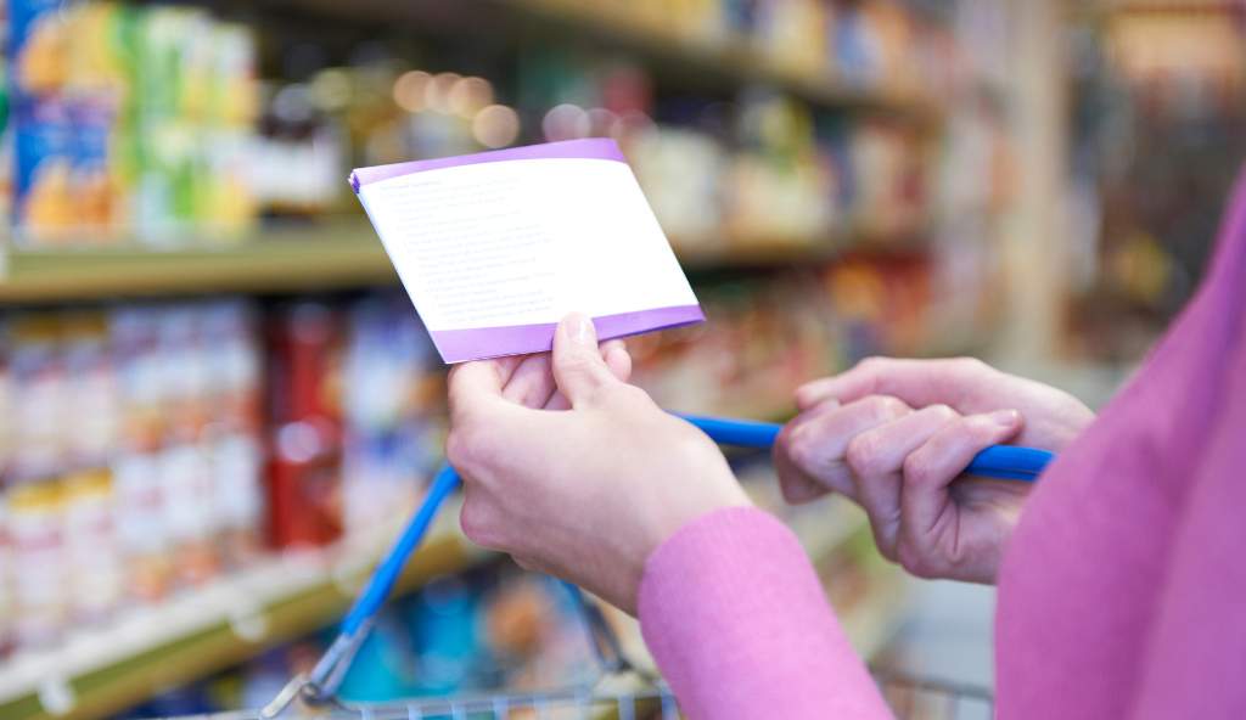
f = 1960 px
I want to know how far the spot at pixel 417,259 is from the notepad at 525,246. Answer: 42 mm.
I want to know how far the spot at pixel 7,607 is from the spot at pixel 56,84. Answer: 258 mm.
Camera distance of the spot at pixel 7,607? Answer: 966 mm.
